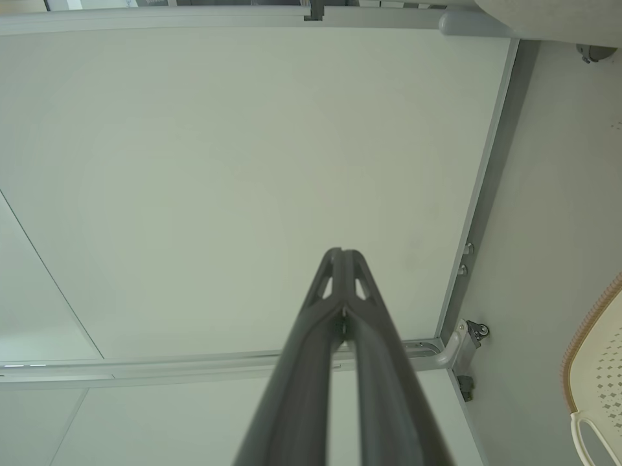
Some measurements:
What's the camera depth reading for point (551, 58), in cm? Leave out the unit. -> 65.1
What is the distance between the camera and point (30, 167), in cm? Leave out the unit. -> 80.1
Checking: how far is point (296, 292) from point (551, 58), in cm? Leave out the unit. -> 89.1
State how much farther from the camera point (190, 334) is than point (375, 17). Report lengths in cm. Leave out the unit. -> 47.5
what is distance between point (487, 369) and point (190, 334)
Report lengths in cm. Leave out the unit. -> 100.8
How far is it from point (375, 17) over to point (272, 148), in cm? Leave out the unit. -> 35.0
